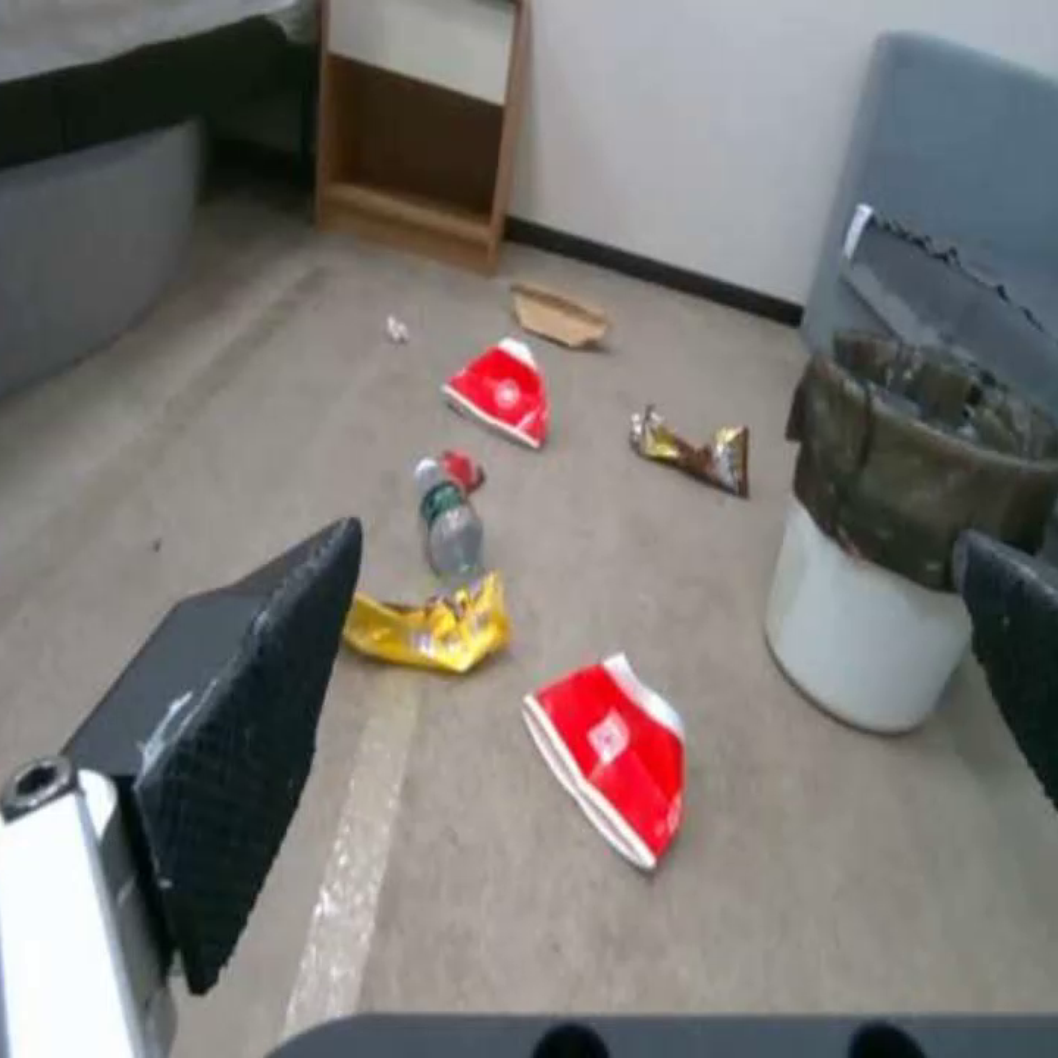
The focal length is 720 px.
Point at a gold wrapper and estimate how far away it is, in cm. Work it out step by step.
Position in the image: (717, 465)
Edges: (630, 436), (746, 462)
Size in the image = sqrt((746 - 630)**2 + (462 - 436)**2) = 119 px
Real size ~ 17.8 cm
Distance from the camera = focal length * real size / size in the image = 720 * 17.8 / 119 = 107.7 cm
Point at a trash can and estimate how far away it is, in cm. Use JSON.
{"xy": [919, 450], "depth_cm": 62.8}
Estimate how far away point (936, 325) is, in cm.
113.0
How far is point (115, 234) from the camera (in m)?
0.93
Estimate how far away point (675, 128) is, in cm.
174.9
